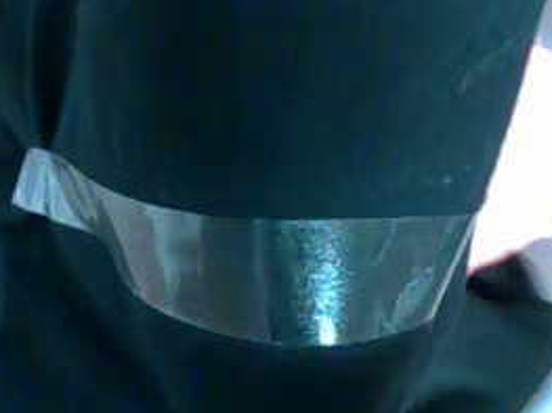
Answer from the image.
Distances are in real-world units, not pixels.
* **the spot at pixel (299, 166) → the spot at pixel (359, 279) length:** 1.5cm
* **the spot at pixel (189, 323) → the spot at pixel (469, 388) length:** 24.2cm
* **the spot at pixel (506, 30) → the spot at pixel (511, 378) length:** 25.9cm
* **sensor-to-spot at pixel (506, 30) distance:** 7.6cm
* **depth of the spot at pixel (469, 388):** 29.5cm
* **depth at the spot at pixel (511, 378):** 30.3cm
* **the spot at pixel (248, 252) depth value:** 7.7cm
